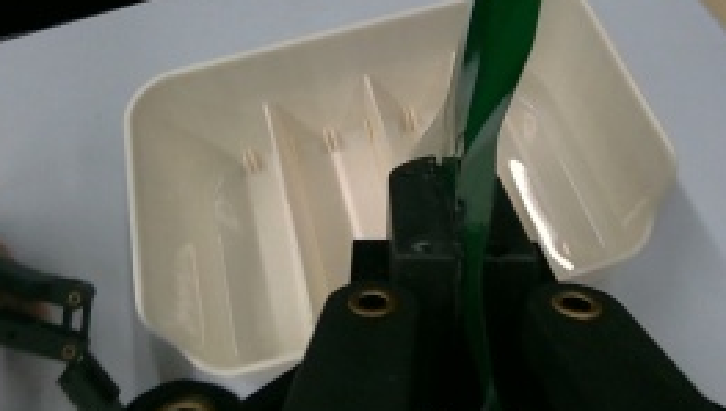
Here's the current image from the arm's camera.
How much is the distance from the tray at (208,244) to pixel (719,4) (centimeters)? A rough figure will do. 40
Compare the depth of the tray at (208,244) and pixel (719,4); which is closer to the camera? tray at (208,244)
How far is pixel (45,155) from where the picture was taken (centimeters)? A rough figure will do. 40
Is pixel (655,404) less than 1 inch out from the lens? No.
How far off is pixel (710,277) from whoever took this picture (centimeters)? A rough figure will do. 32
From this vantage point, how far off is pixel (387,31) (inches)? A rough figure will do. 12
